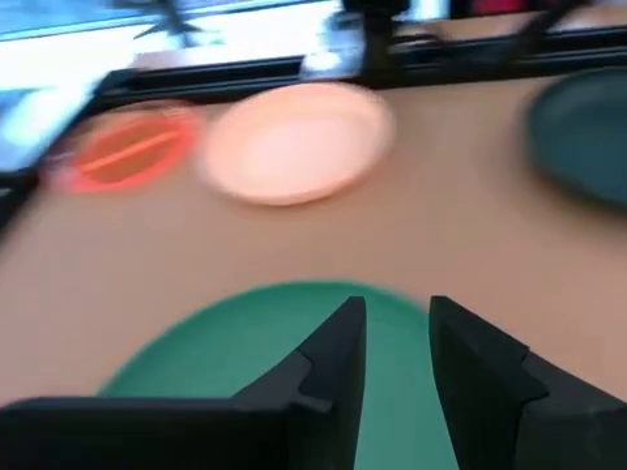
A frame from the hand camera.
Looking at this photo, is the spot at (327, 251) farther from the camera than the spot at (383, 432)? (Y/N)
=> Y
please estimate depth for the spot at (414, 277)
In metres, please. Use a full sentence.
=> The camera is separated from the spot at (414, 277) by 0.302 m.
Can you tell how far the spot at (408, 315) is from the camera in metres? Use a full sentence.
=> The range from the camera to the spot at (408, 315) is 0.250 m.
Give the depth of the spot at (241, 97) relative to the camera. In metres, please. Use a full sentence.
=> The camera sees the spot at (241, 97) at a depth of 0.512 m.
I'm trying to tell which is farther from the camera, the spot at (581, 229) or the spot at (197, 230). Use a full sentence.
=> Out of the spot at (581, 229) and the spot at (197, 230), the one further from the camera is the spot at (197, 230).
